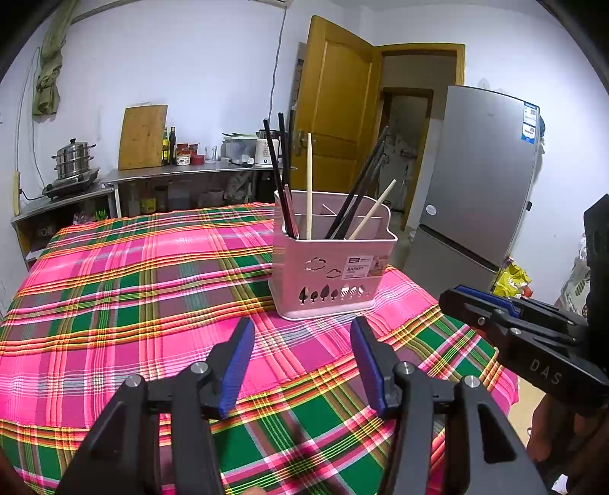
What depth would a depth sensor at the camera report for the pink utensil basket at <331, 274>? As far as I can tell, the pink utensil basket at <331, 274> is 274 mm from the camera.
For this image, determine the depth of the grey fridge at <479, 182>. From the lens, the grey fridge at <479, 182> is about 756 mm away.
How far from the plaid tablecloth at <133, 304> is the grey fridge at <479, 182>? Between the grey fridge at <479, 182> and the plaid tablecloth at <133, 304>, the distance is 1191 mm.
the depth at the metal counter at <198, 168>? The distance between the camera and the metal counter at <198, 168> comes out to 1177 mm.
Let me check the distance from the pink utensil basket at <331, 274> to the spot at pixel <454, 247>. The pink utensil basket at <331, 274> and the spot at pixel <454, 247> are 959 mm apart.
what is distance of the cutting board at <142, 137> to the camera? The cutting board at <142, 137> appears at a camera distance of 1092 mm.
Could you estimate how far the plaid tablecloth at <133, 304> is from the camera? The depth of the plaid tablecloth at <133, 304> is 256 mm.
